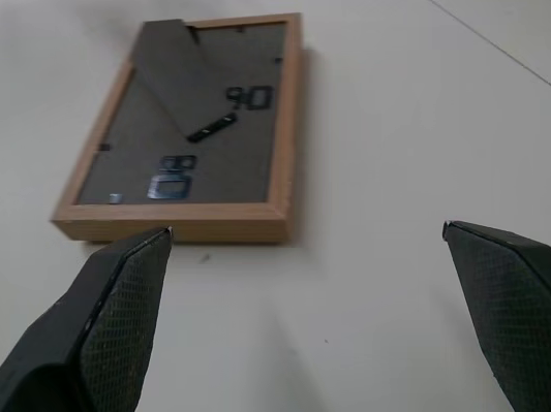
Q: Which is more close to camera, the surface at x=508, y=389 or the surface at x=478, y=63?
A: the surface at x=508, y=389
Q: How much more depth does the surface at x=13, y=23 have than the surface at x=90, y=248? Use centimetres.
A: 15.2 cm
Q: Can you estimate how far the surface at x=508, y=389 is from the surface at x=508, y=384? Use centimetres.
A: 0.1 cm
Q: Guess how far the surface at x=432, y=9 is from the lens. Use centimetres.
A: 28.2 cm
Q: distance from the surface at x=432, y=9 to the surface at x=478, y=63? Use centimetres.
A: 6.4 cm
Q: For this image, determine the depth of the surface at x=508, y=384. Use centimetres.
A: 7.8 cm
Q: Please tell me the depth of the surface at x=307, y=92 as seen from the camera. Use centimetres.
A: 25.0 cm
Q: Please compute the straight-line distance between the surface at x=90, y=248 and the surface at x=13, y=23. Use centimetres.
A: 28.1 cm
